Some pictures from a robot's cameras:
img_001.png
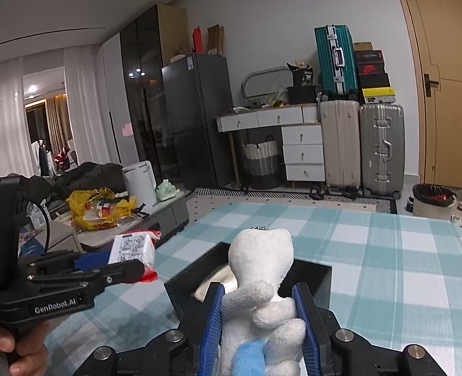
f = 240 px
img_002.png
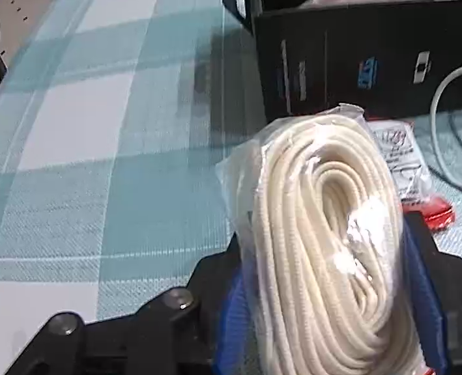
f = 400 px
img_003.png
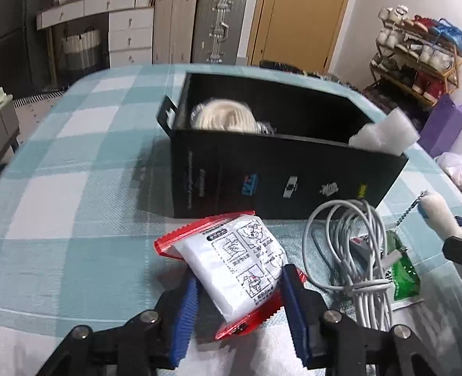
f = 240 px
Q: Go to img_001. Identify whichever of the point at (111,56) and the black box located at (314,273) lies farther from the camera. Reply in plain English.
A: The point at (111,56) sits farther back.
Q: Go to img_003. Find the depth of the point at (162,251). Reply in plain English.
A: About 0.12 m.
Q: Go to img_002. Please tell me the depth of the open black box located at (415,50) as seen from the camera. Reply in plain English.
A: 0.17 m, roughly.
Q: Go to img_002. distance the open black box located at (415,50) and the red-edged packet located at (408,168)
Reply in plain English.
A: Just about 0.06 m.
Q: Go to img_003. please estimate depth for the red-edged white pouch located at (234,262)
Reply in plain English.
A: I'd estimate 0.11 m.
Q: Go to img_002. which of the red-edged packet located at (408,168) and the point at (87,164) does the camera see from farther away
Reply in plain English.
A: The point at (87,164).
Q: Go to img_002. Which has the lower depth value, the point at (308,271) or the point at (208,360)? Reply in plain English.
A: the point at (208,360)
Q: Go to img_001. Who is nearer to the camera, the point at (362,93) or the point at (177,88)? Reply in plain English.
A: Pretty sure it's the point at (362,93).
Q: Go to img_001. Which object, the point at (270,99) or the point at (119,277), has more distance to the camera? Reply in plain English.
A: The point at (270,99).
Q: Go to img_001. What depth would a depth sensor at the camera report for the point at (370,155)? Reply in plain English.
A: Estimated at 1.62 m.
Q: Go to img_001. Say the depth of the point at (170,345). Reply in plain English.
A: 0.07 m, roughly.
